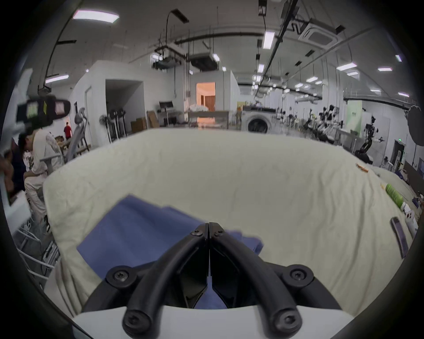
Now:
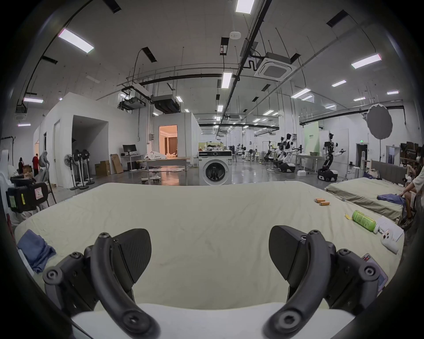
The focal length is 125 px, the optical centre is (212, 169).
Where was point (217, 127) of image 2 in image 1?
[256, 88]
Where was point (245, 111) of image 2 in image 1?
[287, 74]
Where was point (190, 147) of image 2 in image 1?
[228, 105]
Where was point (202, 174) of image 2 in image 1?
[244, 128]
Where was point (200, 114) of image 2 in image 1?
[238, 73]
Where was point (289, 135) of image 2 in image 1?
[332, 106]
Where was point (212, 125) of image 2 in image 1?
[251, 85]
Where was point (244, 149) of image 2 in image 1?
[283, 113]
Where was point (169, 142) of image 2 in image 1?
[206, 101]
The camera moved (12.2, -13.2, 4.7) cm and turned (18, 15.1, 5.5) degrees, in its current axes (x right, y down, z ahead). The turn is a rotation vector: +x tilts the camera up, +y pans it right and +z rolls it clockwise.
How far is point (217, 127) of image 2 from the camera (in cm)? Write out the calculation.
Same point in image 1: (256, 88)
Lens distortion: too large to triangulate
Depth by eye: about 829.7 cm
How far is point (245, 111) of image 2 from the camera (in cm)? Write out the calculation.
Same point in image 1: (287, 74)
Lens distortion: too large to triangulate
Depth by eye: about 879.4 cm
